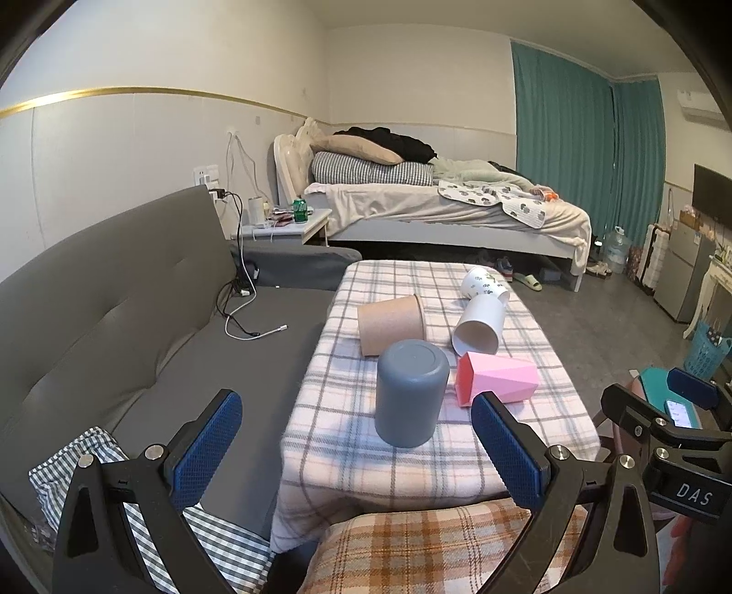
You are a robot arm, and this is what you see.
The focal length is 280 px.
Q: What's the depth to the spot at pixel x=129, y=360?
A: About 55.4 cm.
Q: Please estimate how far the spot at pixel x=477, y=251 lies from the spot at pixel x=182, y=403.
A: Just about 198.1 cm.
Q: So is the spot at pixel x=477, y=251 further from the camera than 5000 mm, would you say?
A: No.
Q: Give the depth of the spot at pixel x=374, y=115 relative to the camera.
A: It's about 250.6 cm away.
